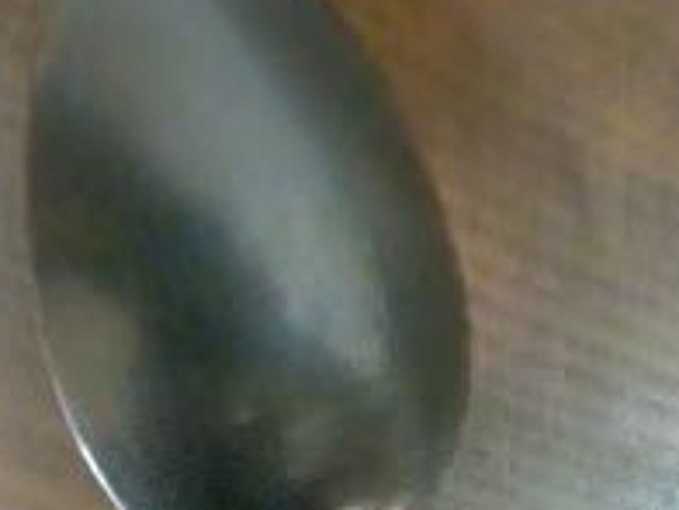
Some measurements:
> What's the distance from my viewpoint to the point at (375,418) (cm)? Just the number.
8.6
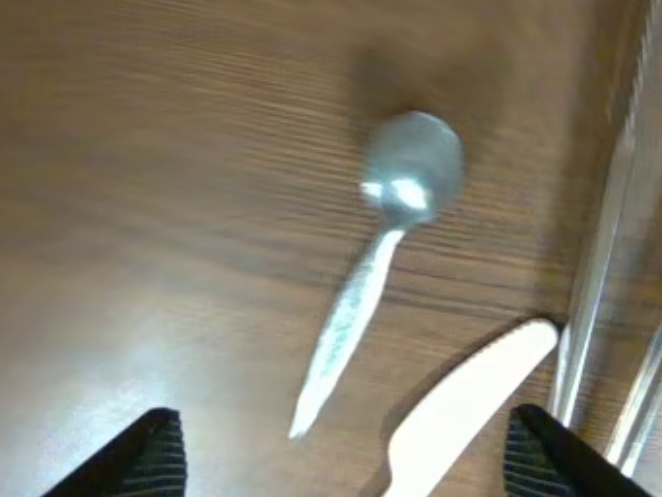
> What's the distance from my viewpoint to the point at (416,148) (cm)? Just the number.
17.7
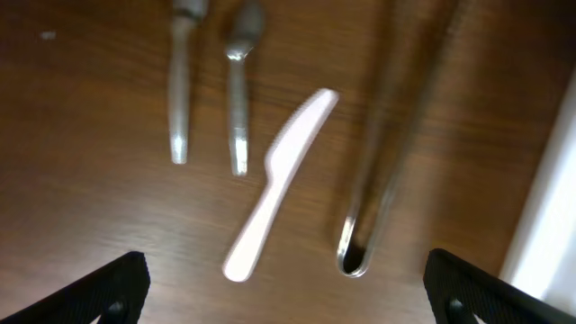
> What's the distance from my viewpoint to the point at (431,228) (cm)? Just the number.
22.3
